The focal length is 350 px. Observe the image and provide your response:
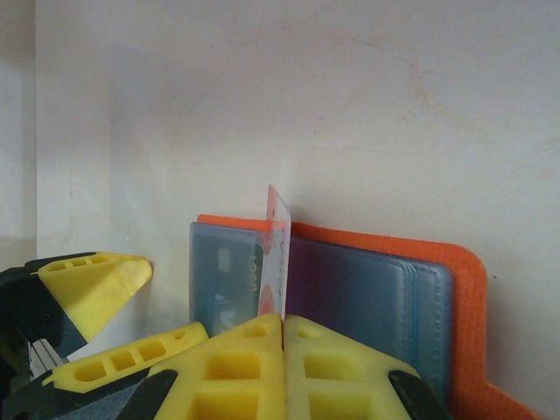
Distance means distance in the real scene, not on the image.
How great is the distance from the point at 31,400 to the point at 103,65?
0.276 meters

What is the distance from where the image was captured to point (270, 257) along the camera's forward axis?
0.432 feet

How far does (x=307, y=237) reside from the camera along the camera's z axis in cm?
13.2

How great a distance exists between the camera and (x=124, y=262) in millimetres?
223

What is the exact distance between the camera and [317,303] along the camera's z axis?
4.82 inches

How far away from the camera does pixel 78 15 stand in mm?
360

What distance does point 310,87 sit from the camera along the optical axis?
0.133m

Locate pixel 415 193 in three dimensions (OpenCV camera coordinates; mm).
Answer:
(41, -5, 104)

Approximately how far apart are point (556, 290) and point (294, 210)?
0.086 meters

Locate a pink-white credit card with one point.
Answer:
(278, 249)

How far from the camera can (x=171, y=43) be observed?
0.698 ft

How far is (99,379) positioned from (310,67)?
142 millimetres

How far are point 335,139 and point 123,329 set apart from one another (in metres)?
0.241

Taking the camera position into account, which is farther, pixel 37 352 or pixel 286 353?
pixel 37 352

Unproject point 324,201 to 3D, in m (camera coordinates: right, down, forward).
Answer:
(0.017, -0.003, 0.128)

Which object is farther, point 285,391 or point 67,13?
point 67,13

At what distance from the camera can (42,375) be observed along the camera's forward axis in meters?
0.126

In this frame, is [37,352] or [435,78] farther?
[37,352]
